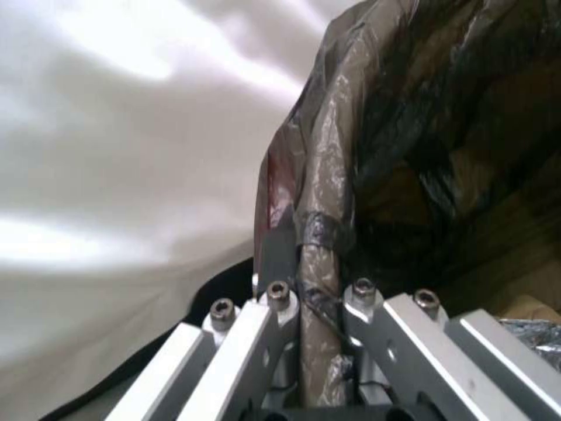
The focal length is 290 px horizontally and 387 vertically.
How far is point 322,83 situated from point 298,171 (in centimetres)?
3.4

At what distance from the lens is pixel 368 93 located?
0.122 metres

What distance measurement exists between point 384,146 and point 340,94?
0.190ft

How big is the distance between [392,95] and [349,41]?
0.114 ft

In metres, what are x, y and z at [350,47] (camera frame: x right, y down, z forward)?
(0.031, -0.053, 0.123)

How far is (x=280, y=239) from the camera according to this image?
0.393 feet

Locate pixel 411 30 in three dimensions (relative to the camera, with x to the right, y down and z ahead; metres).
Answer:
(0.062, -0.064, 0.133)

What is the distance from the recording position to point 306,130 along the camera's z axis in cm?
13.9

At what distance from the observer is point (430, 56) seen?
145mm

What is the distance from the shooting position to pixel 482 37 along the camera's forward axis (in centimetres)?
15.0

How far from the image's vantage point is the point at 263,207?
146 mm

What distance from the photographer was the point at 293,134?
0.476 ft

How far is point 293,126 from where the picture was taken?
0.147m
